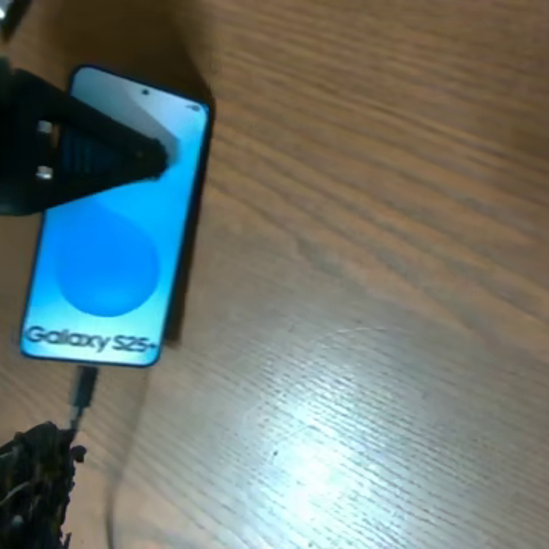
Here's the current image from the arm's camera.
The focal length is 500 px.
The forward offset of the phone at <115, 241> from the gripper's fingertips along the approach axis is 18.2 cm.
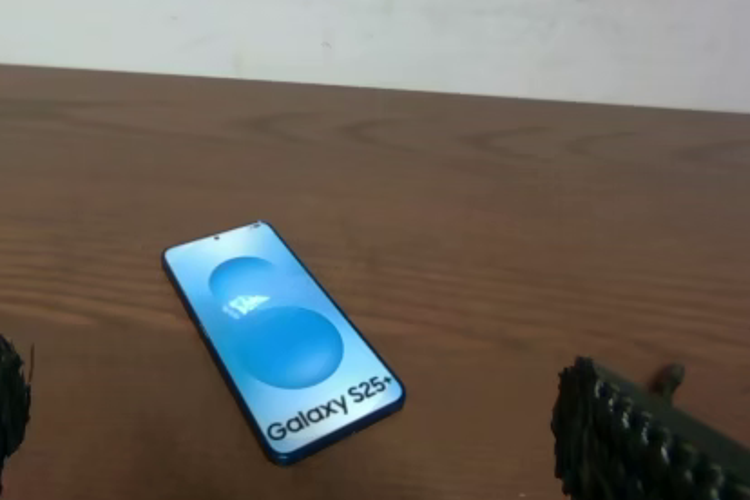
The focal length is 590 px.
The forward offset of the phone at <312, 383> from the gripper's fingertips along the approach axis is 14.6 cm.
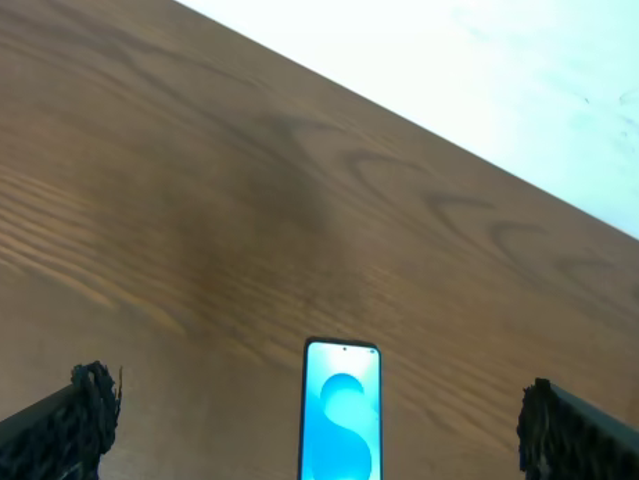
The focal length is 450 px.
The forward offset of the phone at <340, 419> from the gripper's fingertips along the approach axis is 22.0 cm.
